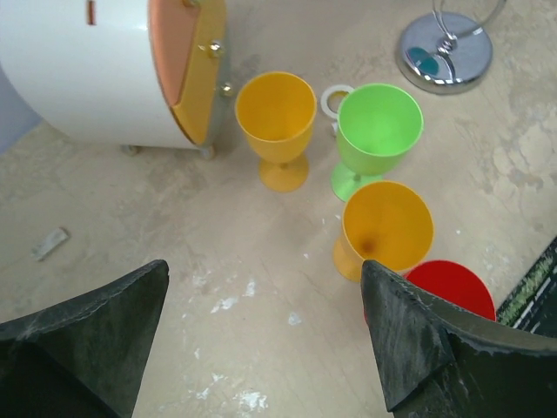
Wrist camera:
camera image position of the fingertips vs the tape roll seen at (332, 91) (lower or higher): Lower.
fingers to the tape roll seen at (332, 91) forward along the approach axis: 41.3 cm.
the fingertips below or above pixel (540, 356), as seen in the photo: Above.
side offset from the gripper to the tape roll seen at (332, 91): Right: 8.8 cm.
